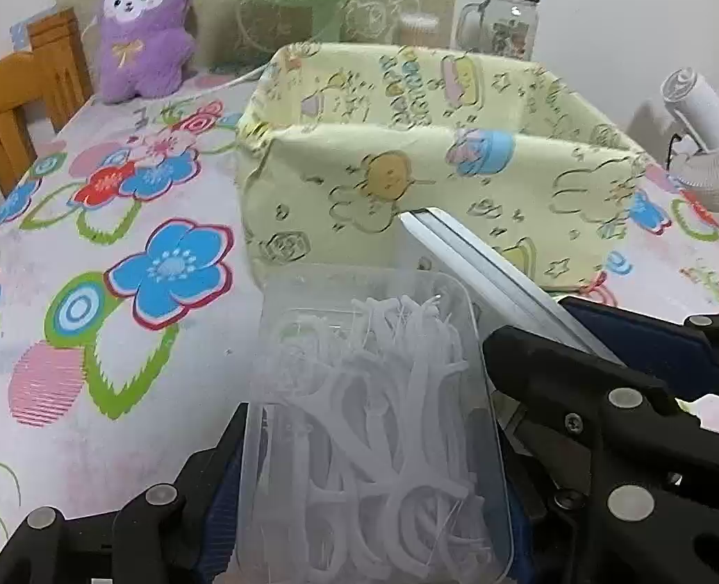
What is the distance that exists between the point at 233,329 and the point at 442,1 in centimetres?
58.3

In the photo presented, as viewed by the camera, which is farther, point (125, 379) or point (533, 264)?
point (533, 264)

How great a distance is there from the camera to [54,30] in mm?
391

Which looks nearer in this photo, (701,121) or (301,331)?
(301,331)

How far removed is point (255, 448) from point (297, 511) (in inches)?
0.69

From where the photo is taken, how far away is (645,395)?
0.223 ft

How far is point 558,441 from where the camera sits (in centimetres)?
9.0

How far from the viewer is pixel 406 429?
0.093 meters

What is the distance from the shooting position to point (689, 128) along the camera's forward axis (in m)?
0.559

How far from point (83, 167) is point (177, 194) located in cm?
14.0

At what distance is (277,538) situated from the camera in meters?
0.077

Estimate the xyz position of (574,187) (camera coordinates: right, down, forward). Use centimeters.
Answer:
(10.0, -4.9, 17.8)

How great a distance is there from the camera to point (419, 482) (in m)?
0.085

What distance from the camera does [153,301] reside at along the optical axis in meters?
0.225

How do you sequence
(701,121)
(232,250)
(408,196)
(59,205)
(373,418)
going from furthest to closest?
(701,121)
(59,205)
(232,250)
(408,196)
(373,418)

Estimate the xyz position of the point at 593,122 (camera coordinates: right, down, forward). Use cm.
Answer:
(13.6, -10.0, 20.8)

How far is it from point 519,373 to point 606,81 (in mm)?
821

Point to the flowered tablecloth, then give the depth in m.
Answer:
(80, 304), 0.221 m
